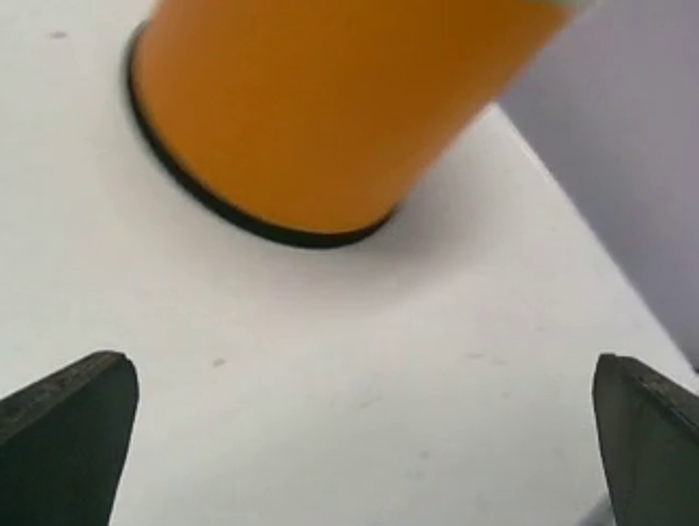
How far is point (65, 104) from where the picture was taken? 55.8 cm.
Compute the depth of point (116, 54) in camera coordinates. 60.3 cm.
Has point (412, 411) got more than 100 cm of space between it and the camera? No.
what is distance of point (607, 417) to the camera 14.0 cm.
